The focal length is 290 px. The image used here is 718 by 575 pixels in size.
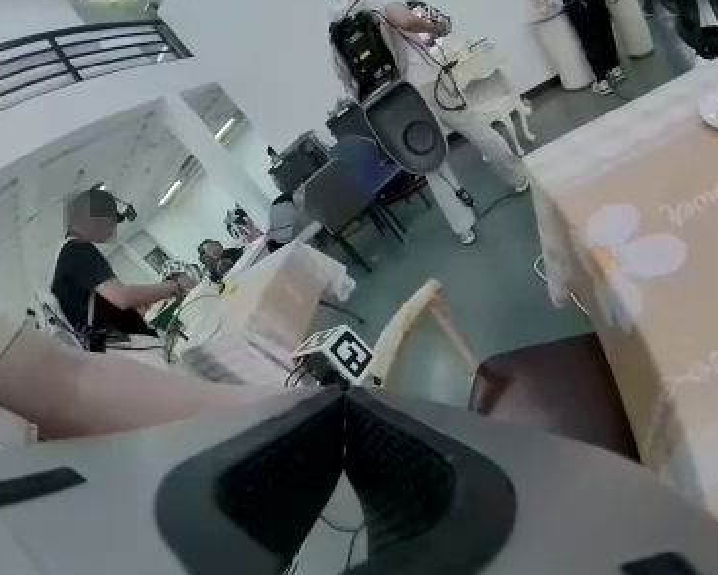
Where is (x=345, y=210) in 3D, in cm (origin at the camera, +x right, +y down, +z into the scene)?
(-8.5, -48.2, 179.8)

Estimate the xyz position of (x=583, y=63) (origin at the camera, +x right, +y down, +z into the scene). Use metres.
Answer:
(1.997, -1.858, 1.765)

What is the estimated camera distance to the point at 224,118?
11.231ft

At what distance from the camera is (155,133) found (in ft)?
10.423

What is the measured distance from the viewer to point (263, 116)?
10.102 feet

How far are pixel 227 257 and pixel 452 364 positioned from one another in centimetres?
311.3

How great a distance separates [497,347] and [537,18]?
9.054 feet

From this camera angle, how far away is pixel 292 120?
3035 millimetres

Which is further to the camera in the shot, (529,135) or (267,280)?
(529,135)

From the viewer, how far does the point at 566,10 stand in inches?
59.00

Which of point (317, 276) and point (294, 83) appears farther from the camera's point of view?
point (294, 83)

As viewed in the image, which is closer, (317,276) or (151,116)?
(317,276)

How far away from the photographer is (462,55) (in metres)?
2.109

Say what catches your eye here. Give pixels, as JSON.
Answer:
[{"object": "backrest", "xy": [405, 325]}]

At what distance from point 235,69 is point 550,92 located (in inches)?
136.84

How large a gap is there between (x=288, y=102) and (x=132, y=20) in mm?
2324

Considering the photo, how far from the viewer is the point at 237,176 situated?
286.1 centimetres

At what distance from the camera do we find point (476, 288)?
137.7 centimetres
